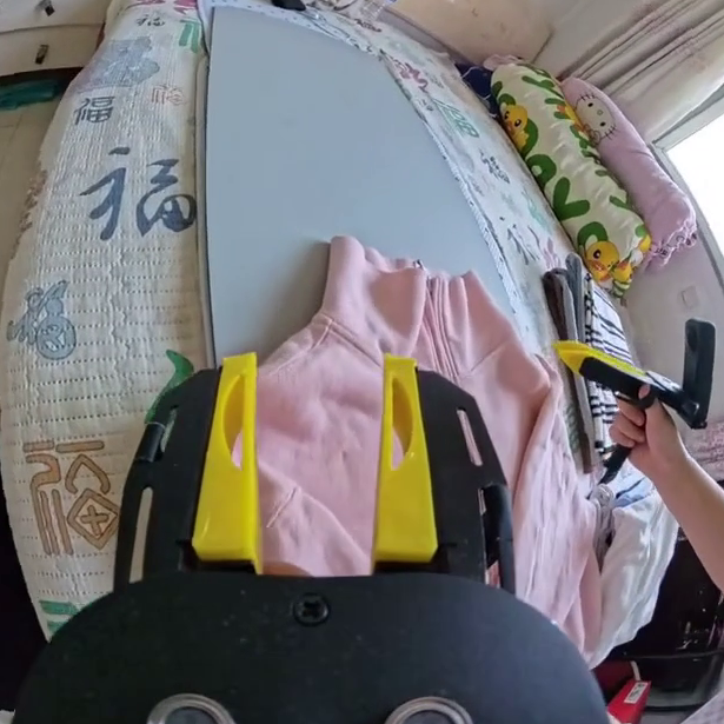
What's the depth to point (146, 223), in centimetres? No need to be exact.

24 centimetres.

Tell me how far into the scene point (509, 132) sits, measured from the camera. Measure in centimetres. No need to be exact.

110 centimetres.

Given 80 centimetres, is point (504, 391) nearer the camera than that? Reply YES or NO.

YES.

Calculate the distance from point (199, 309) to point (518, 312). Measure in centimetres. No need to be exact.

50 centimetres.

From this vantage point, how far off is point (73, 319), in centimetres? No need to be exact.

19 centimetres.

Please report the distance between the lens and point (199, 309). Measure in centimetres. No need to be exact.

25 centimetres.

